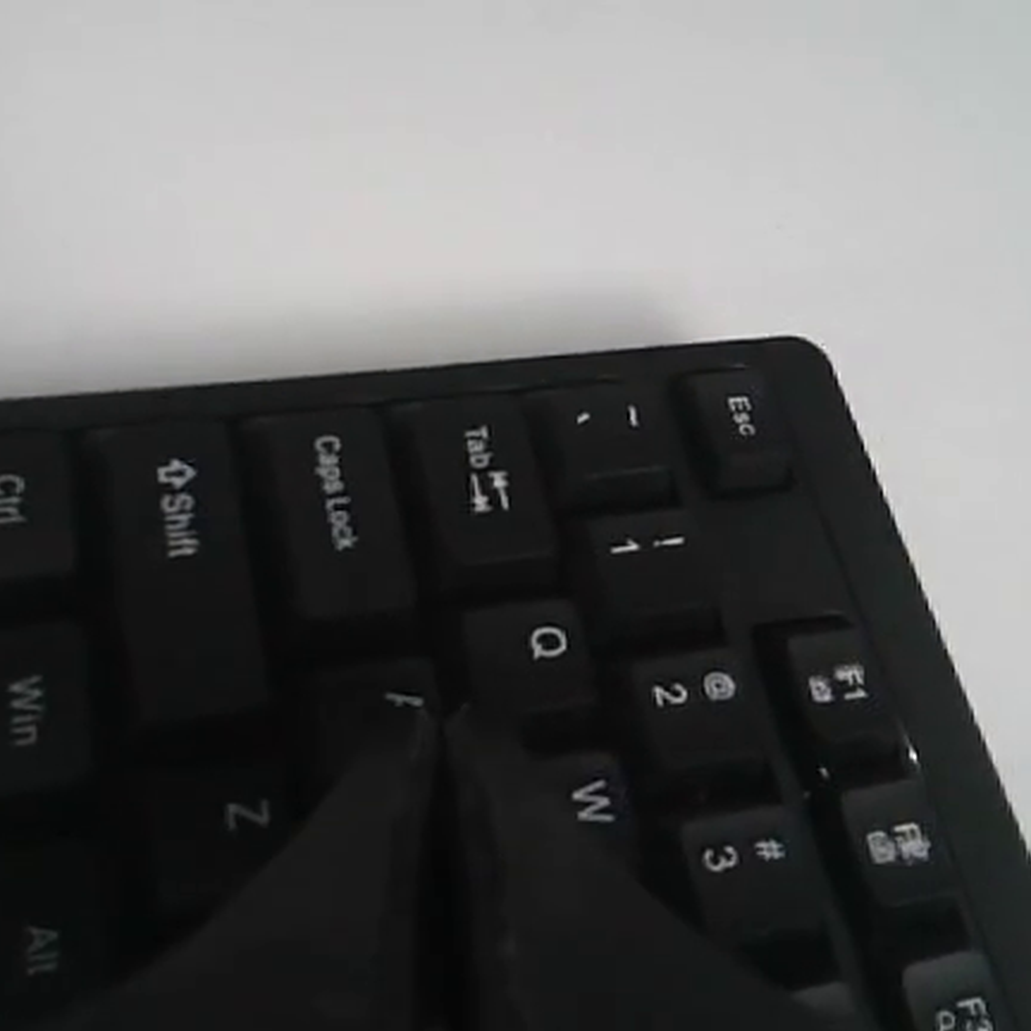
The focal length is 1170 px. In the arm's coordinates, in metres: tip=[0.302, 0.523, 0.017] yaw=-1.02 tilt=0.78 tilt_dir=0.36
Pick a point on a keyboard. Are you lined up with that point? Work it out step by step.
Keyboard: at (82, 638)
Going straight down, the gripper lands at: (391, 883)
Gap right in the picture ≈ -0.038 m
Gap up in the picture ≈ 0.022 m
Picture right, in the arm's axes = (cos(yaw), sin(yaw)) = (cos(-1.02), sin(-1.02)) = (0.523, -0.852)
Picture up, in the arm's axes = (-sin(yaw), cos(yaw)) = (0.852, 0.523)
Move = gap right × picture right + gap up × picture up = -0.038 × (0.523, -0.852) + 0.022 × (0.852, 0.523) = (-0.001, 0.044) m
Target = tip + move = (0.302, 0.523) + (-0.001, 0.044) = (0.301, 0.567) m
Distance to move = √((-0.001)² + 0.044²) = 0.044 m
Lined up (within 0.02 m)? 0.044 ≥ 0.02, so no
